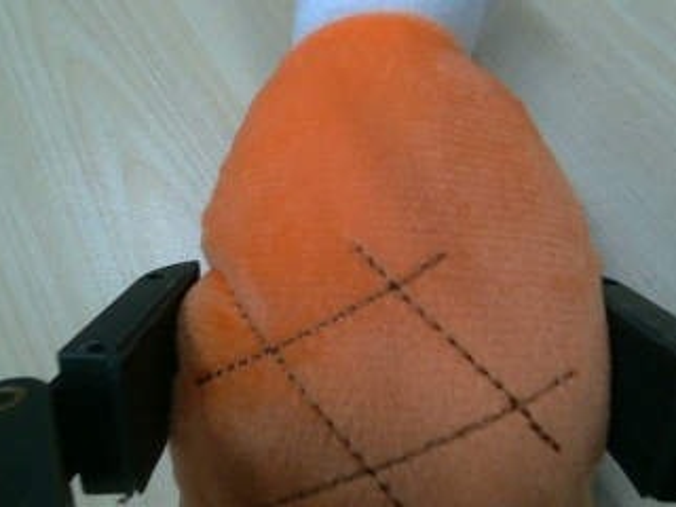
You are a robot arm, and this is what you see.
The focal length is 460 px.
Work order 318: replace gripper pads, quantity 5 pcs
The point at (51, 250) or the point at (377, 263), farther from camera?
=> point at (51, 250)
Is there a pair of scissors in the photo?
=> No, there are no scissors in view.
What is the distance between the camera and the orange plush toy at (387, 212)? (in meters) Number only.
=> 0.061
Tell me how far into the scene the point at (233, 396) sits, measured from the camera. (in meters) Number only.
=> 0.065
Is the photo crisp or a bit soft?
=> The photo is a bit soft and grainy, though the main shapes are clear.
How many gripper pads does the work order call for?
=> 5 pcs
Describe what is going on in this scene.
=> An orange plush item with dark crisscross stitching sits between two black gripper jaws. A white part shows at its top end, and a pale surface with a wood-grain look lies behind it.
